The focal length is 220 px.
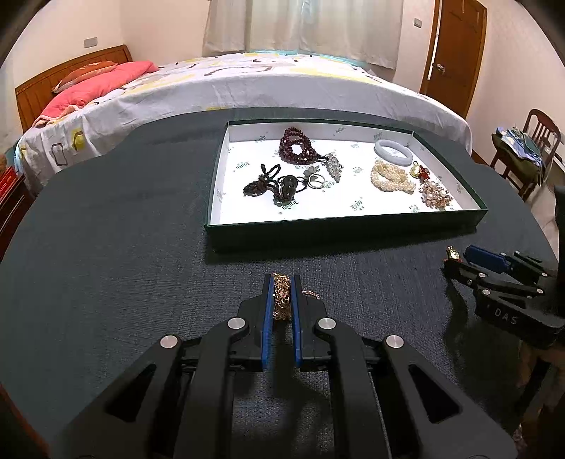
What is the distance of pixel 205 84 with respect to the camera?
17.88 inches

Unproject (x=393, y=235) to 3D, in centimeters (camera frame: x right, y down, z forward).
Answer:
(10.4, 0.7, 18.7)

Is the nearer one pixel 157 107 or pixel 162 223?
pixel 162 223

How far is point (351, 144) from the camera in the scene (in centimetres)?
31.8

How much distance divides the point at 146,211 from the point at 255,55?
1.49 metres

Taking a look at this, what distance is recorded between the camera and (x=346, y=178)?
0.25 m

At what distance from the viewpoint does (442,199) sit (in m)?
0.22

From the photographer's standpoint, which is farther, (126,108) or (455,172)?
(126,108)

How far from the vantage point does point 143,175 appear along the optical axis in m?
0.25

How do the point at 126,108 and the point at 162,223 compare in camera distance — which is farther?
the point at 126,108

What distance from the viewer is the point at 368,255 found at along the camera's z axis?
7.13 inches

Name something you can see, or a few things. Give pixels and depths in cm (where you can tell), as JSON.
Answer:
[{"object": "dark blue-green cloth", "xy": [106, 247], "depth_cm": 17.0}, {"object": "wooden chair", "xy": [526, 190]}, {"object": "green tray", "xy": [339, 226], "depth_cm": 16.5}, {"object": "gold chain necklace", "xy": [281, 297]}, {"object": "wooden door", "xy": [456, 46]}, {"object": "bed", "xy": [247, 85], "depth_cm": 46.0}]

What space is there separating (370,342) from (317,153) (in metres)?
0.25

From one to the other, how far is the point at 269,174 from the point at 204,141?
0.499 ft

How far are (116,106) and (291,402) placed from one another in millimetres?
783

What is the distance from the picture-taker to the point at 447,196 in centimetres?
21.9

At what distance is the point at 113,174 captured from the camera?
0.840 ft

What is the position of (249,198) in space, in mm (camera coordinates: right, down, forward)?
(-35, -30, 221)
